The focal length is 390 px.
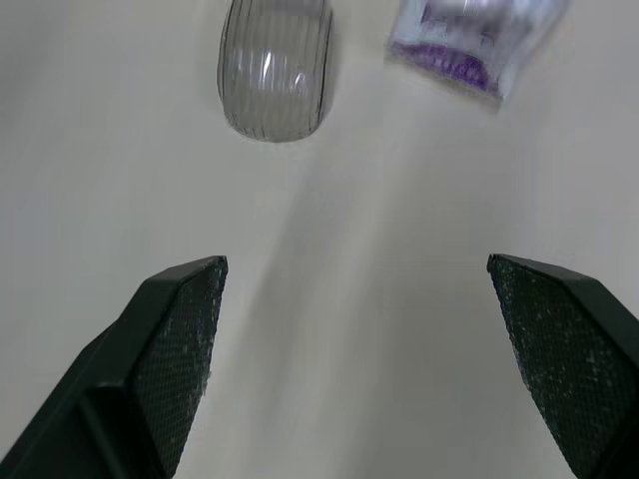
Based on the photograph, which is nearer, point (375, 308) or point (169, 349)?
point (169, 349)

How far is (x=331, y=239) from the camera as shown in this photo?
0.555 feet

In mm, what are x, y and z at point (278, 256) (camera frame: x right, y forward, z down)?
(-19, 167, 7)

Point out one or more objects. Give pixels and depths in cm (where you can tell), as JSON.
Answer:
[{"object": "soap pack", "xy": [478, 41], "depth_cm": 17.5}, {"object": "counter", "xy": [348, 399], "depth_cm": 14.9}, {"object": "clear ribbed lid", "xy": [275, 75]}]

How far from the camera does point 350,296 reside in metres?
0.16

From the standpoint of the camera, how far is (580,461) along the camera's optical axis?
0.220 ft

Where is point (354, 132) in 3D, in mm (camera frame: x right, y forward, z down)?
(16, 184, -51)

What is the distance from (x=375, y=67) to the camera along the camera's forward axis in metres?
0.19

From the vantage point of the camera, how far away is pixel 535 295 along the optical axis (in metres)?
0.08

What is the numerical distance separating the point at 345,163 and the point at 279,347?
0.285 feet

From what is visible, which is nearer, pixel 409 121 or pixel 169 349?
pixel 169 349

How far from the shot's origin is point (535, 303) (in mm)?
81

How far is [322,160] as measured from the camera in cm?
18.1

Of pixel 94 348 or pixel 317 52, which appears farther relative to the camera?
pixel 317 52

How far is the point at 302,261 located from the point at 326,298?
1.9cm

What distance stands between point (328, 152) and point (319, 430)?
0.12 meters

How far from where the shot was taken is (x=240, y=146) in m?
0.18

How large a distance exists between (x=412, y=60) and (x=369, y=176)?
63 mm
